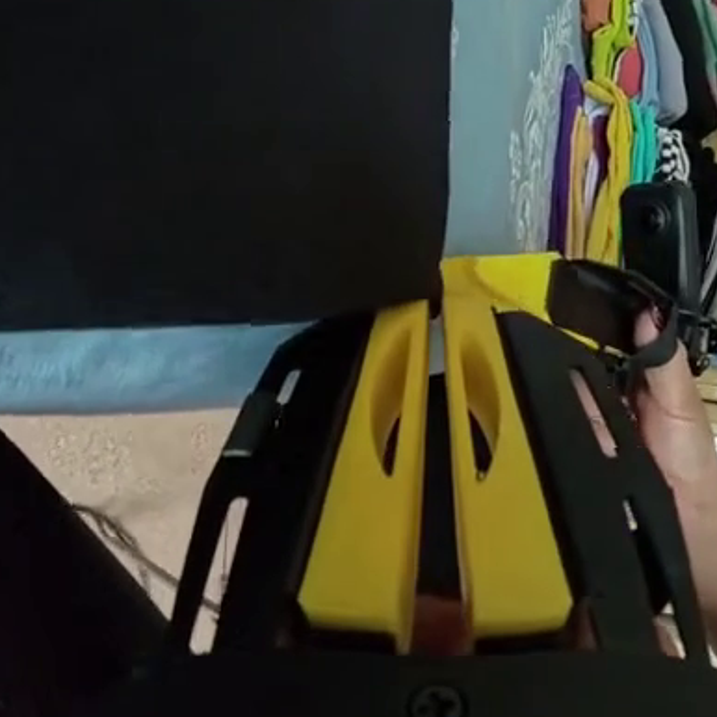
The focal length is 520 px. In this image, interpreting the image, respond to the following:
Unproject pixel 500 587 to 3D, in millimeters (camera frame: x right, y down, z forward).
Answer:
(18, 31, 65)

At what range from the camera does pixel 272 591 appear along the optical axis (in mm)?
68

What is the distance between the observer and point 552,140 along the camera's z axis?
1.858 feet

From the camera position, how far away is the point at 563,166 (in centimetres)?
59.3

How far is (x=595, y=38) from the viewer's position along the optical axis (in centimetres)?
66.4

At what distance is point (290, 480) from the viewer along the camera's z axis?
8.2cm

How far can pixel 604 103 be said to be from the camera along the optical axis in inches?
23.85

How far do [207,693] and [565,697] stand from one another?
40 mm

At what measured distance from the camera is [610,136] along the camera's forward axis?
1.944 ft

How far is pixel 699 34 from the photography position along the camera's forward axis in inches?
35.98

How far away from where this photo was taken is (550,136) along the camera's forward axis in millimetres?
552

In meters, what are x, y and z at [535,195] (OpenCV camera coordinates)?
(0.189, -0.174, 0.520)

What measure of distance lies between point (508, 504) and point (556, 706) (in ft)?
0.106

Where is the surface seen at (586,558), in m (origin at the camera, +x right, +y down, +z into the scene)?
(0.031, 0.029, 0.066)

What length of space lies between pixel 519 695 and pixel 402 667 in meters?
0.013
